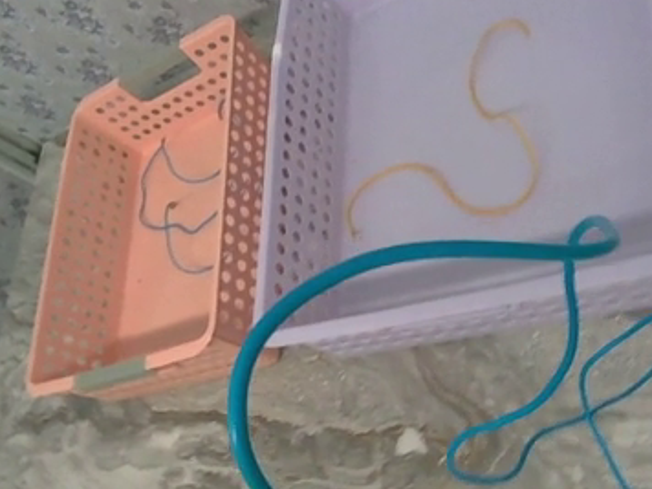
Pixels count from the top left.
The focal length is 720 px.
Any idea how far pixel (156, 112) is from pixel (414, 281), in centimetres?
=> Looks like 34.1 cm.
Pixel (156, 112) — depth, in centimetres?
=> 69.5 cm from the camera.
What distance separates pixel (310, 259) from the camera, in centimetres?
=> It's 49.9 cm away.
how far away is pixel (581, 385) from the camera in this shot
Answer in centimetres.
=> 39.5 cm or so.
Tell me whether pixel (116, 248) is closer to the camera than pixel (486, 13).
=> no
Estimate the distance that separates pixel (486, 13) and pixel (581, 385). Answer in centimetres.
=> Best guess: 29.0 cm.
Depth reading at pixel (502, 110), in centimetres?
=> The camera is 49.8 cm from pixel (502, 110).
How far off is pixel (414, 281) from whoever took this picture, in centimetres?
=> It's roughly 48.5 cm from the lens.
